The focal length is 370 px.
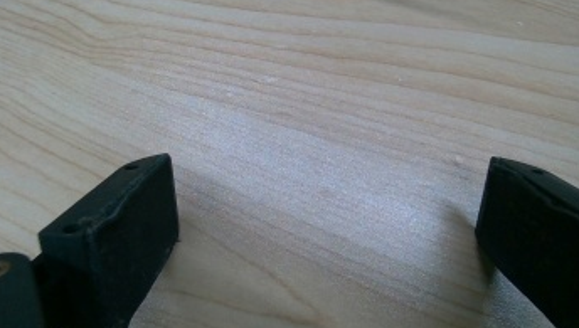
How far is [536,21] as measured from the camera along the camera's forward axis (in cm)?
13.5

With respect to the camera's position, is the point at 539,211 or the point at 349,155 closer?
the point at 539,211

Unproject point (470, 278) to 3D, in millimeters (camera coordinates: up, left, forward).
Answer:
(-30, -47, 94)

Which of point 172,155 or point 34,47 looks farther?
point 34,47

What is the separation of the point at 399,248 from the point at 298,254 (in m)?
0.027

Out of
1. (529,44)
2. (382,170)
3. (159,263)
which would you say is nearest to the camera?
(159,263)

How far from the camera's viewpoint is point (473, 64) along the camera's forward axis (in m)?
0.126

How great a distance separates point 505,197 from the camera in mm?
78

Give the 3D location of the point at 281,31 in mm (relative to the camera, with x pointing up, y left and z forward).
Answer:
(49, 3, 134)

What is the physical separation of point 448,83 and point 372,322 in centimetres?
8.1

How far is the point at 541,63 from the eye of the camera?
126 mm

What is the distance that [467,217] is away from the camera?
10.1cm

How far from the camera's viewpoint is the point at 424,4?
5.49 inches

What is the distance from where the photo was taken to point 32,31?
0.136m

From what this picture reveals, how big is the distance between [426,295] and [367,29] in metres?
0.093

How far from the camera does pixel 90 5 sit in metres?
0.141

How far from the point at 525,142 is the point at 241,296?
9.7cm

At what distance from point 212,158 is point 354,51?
0.063 m

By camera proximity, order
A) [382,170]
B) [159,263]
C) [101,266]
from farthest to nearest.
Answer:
[382,170], [159,263], [101,266]

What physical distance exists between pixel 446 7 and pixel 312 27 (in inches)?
2.10

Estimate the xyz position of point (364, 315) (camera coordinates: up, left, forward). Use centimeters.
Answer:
(-3.8, -1.9, 9.1)

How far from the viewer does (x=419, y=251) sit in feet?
0.320

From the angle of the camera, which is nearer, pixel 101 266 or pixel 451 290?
pixel 101 266
